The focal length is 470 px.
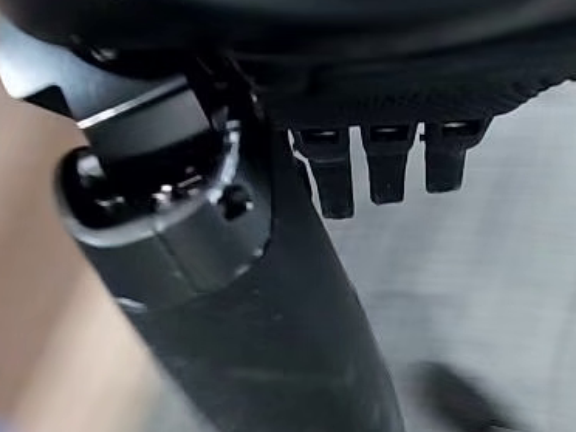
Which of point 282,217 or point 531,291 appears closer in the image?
point 282,217

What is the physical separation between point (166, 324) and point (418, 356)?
0.530 meters

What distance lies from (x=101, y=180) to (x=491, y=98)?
0.054m

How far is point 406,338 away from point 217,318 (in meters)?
0.529

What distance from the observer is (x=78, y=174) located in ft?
0.214

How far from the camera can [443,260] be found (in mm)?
572

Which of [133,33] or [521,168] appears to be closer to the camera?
[133,33]

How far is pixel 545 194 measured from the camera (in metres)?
0.559

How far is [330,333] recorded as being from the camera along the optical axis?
8.2cm

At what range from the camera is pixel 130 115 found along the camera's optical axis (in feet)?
0.194

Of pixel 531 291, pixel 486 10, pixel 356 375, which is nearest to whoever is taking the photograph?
pixel 486 10

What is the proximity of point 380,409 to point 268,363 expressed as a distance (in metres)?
0.040

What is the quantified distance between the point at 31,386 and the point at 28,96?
0.680m

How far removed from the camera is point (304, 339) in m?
0.079

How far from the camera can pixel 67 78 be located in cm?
5.8

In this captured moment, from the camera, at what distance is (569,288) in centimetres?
51.6

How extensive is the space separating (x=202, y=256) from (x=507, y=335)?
0.549 meters

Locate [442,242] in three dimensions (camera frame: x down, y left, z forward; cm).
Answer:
(3.3, -19.8, 58.1)

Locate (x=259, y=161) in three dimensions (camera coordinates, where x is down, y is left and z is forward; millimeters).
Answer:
(-7, 4, 65)

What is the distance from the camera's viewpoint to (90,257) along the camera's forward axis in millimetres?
64

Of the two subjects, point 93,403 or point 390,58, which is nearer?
point 390,58

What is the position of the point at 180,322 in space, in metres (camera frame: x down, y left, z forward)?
(0.016, 0.016, 0.072)

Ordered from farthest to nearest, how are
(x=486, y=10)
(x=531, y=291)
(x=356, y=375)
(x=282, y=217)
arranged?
(x=531, y=291) → (x=356, y=375) → (x=282, y=217) → (x=486, y=10)
